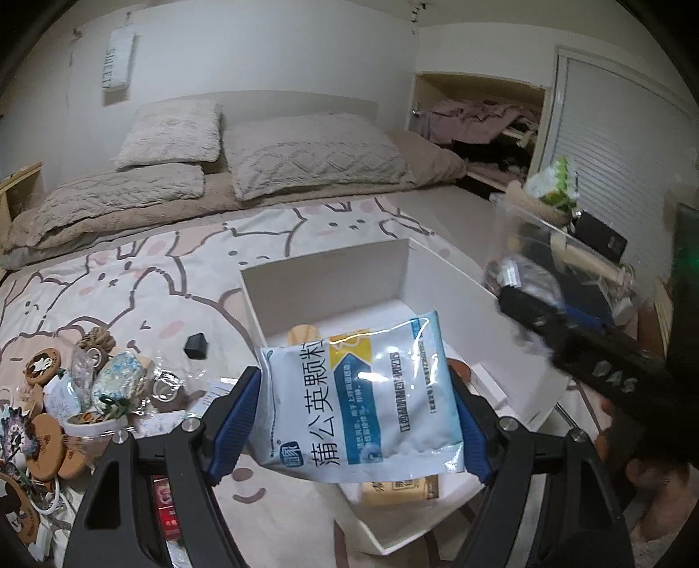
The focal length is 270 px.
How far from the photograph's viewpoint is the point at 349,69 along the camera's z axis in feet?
3.088

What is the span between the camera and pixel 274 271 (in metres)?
0.314

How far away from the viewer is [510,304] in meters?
0.134

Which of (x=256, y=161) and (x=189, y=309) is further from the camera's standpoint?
(x=256, y=161)

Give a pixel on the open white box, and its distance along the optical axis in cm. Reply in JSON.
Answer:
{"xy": [333, 275], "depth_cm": 36.4}

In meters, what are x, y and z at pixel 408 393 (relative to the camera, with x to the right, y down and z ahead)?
(0.022, 0.034, 0.092)

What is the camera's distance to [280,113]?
0.953 metres

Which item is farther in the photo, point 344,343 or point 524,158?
point 524,158

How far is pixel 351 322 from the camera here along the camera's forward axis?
40.2cm

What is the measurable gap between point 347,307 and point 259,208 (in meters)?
0.522

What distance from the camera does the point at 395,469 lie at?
0.083 metres

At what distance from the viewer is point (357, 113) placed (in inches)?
43.98

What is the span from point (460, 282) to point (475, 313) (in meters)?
0.046

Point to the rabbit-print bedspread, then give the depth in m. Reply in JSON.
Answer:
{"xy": [145, 271], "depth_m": 0.437}

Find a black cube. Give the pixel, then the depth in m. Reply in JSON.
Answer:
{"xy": [196, 346], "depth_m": 0.308}

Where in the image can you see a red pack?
[164, 507]

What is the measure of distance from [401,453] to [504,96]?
1.596m

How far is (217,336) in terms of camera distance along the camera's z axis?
0.350 metres

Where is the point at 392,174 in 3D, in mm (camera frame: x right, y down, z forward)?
(175, -478, 932)

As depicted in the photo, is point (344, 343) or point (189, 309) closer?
point (344, 343)

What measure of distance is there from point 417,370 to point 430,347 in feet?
0.034
